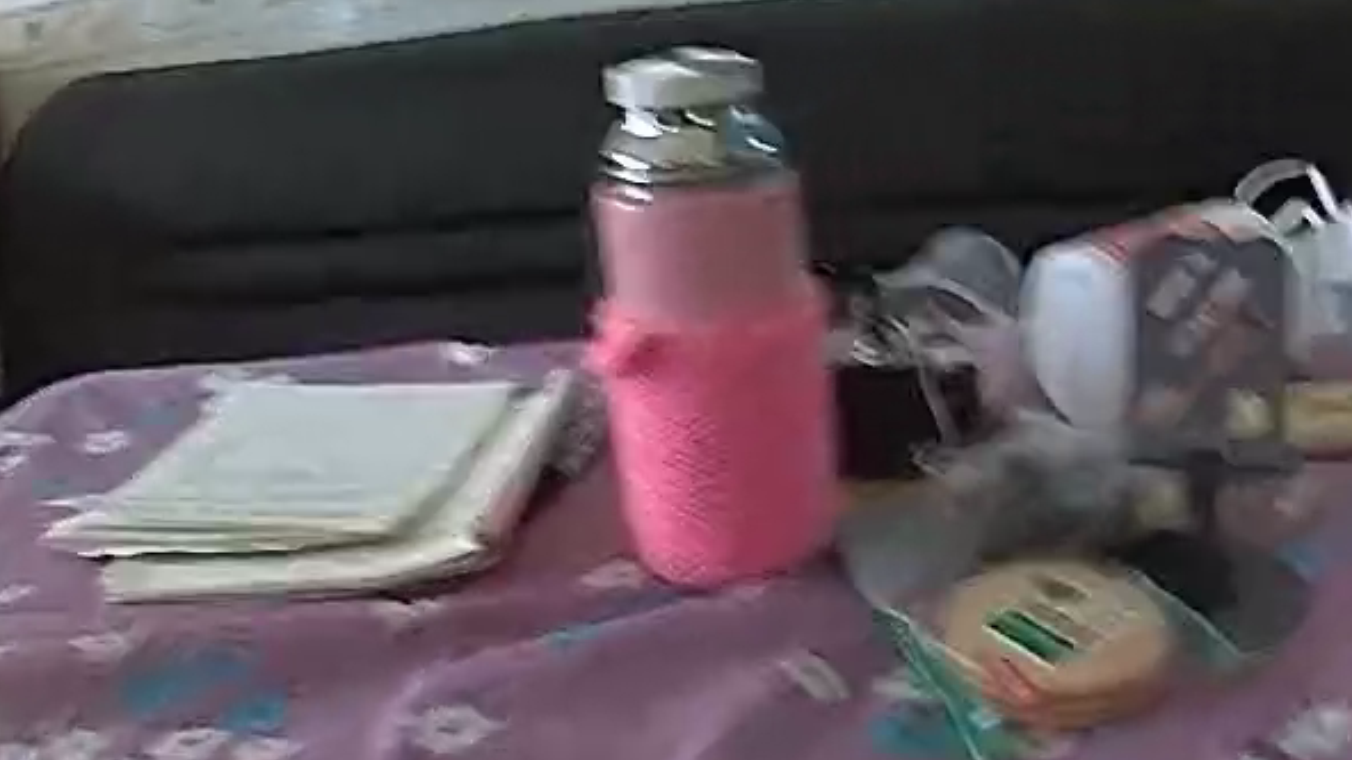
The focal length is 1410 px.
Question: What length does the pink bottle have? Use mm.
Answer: That's around 190 millimetres.

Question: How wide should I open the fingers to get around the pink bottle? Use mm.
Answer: Approximately 81 millimetres.

